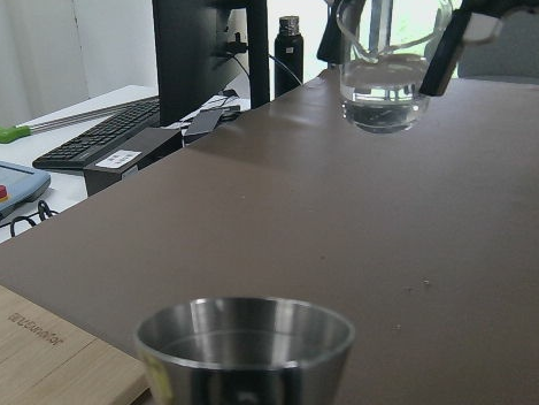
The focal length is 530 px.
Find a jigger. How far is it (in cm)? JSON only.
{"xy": [243, 371], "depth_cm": 10.1}
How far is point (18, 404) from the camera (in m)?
0.39
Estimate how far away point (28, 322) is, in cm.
47.7
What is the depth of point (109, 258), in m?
0.59
